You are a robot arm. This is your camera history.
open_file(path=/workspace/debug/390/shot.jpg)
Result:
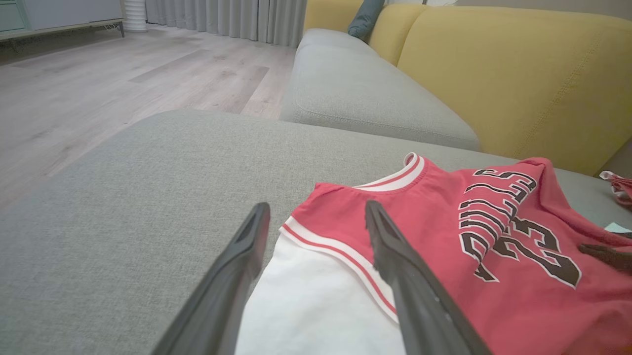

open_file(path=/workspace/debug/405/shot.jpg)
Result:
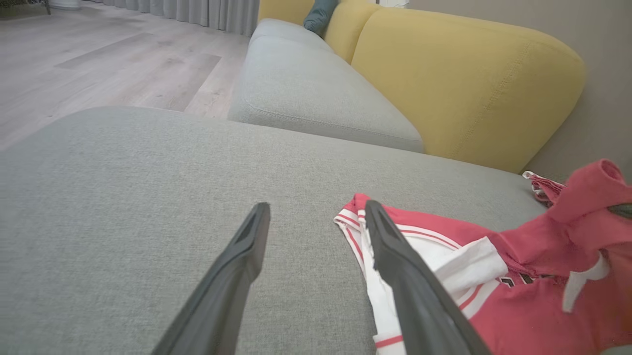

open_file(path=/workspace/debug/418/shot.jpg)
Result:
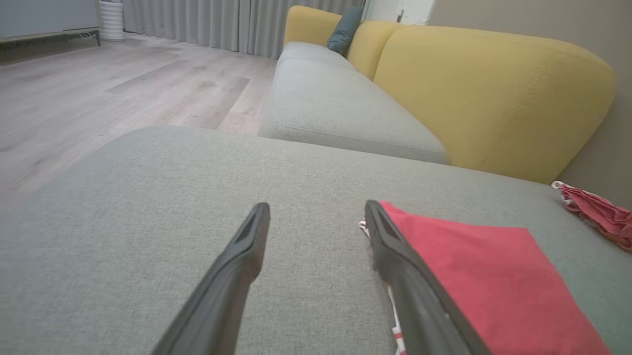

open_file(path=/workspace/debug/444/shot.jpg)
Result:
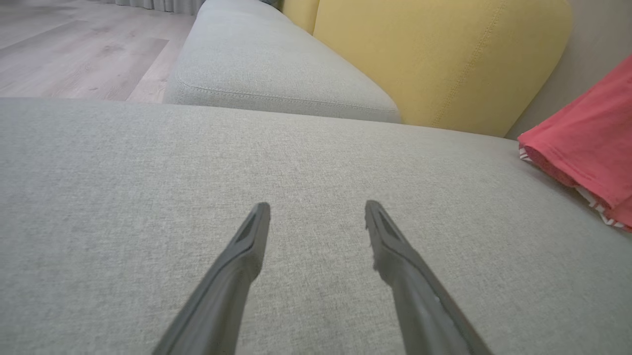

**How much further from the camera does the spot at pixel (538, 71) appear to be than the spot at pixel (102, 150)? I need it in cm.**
36.9 cm

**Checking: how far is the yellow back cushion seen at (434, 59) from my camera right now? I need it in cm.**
58.7 cm

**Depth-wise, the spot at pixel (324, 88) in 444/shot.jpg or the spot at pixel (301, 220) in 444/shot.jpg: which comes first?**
The spot at pixel (301, 220) in 444/shot.jpg

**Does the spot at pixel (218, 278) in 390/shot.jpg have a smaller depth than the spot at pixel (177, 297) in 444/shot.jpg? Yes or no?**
Yes

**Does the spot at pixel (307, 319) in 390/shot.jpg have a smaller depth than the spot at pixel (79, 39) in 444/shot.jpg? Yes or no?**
Yes

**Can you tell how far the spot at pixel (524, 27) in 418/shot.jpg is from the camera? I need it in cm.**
89.2 cm

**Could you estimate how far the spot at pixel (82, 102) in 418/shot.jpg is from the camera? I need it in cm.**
121.4 cm

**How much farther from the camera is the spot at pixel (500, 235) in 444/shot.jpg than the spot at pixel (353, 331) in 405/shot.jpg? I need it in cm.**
3.1 cm

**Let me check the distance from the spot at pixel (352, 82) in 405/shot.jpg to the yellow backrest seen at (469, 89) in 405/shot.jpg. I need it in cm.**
40.4 cm

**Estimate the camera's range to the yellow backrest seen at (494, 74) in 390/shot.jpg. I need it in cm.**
70.3 cm

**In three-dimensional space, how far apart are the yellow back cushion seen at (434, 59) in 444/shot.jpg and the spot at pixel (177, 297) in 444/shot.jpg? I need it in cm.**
69.9 cm

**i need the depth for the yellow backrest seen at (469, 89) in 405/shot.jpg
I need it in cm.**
64.3 cm

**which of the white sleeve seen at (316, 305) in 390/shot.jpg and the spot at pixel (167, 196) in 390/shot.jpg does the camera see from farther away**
The spot at pixel (167, 196) in 390/shot.jpg

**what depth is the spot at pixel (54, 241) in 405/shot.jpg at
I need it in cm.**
17.7 cm

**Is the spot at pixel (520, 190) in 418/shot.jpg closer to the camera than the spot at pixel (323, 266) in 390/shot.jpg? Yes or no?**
No

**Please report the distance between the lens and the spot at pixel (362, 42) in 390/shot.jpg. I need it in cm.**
205.4 cm

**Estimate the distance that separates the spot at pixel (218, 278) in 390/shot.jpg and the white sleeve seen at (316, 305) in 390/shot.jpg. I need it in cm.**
12.0 cm

